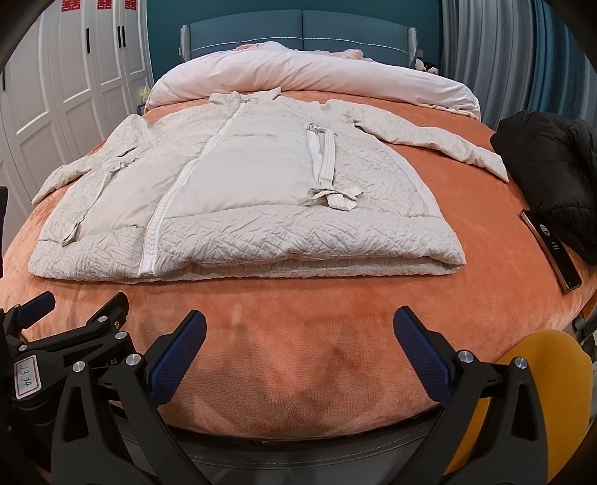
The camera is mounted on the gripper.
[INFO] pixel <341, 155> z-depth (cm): 20.8
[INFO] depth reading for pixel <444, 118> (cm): 66.2
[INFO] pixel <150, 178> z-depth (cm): 20.1
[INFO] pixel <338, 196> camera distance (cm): 15.0
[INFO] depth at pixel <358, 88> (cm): 75.9
